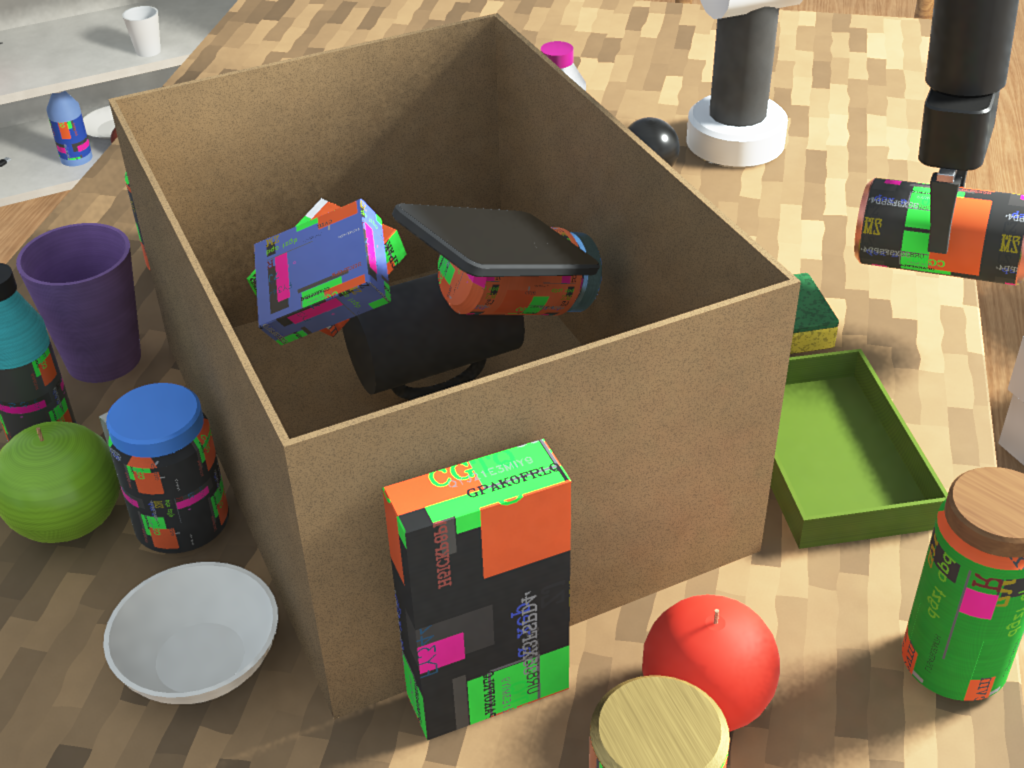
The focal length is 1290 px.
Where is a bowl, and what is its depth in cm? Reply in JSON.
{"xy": [191, 632], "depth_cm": 81.3}
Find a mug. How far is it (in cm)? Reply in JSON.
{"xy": [424, 340], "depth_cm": 89.7}
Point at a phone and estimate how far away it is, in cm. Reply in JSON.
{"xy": [495, 241], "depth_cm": 78.3}
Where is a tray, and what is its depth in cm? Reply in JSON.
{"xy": [848, 456], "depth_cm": 92.4}
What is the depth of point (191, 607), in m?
0.820
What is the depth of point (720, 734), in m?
0.609
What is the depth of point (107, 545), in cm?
87.7
